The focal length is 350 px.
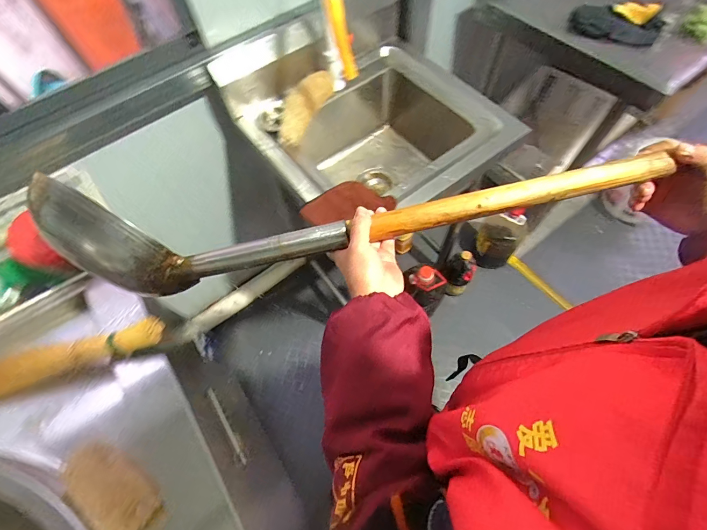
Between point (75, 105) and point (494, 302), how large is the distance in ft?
4.670

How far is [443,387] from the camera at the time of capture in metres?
1.270

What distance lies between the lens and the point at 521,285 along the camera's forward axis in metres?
1.431

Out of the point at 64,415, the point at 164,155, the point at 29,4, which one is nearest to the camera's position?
the point at 64,415

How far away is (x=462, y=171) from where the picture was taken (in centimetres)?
74.5

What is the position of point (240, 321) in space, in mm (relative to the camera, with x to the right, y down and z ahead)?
(-432, 217, 1344)

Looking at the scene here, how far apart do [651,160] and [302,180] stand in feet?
1.841

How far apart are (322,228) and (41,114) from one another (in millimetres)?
695

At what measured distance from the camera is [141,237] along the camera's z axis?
39.7 cm

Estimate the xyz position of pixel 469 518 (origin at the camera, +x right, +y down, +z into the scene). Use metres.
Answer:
(0.061, 0.134, 0.185)

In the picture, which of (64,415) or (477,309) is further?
(477,309)

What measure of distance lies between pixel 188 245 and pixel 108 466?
0.645 meters

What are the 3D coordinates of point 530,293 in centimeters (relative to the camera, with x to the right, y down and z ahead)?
(71.4, 11.4, 141.7)

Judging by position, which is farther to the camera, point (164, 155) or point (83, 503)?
point (164, 155)

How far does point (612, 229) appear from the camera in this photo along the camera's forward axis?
1.436 metres

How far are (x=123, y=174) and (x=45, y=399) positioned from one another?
51.4cm

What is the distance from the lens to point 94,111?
0.754 meters

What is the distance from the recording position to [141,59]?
74.5 cm

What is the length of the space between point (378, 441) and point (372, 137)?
3.070ft

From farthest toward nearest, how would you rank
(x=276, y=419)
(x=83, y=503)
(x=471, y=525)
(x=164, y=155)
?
(x=276, y=419), (x=164, y=155), (x=83, y=503), (x=471, y=525)

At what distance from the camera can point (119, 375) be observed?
1.938 ft

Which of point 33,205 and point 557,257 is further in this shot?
point 557,257

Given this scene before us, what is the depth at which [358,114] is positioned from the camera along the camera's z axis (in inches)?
41.06
